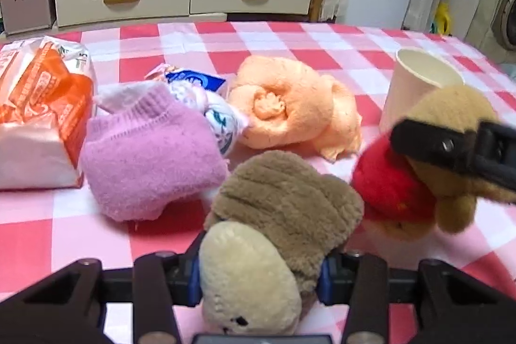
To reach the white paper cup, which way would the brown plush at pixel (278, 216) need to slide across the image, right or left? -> right
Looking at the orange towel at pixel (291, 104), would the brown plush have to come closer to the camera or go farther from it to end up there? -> farther
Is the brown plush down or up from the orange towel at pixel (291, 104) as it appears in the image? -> down
